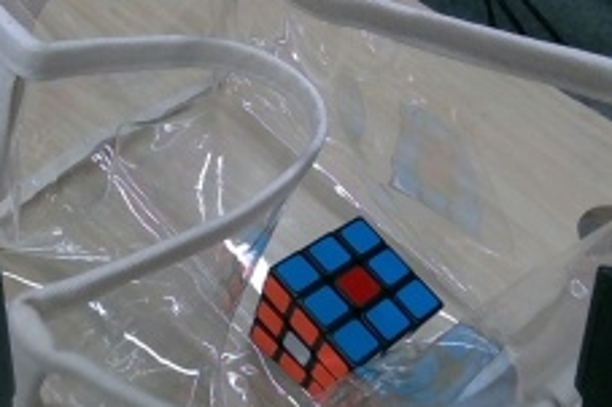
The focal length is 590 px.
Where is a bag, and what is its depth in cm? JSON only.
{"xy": [217, 111], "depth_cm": 37.2}
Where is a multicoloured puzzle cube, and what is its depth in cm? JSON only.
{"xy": [346, 300], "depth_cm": 24.8}
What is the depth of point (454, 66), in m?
0.413
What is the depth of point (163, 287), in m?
0.308
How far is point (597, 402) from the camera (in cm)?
8.5
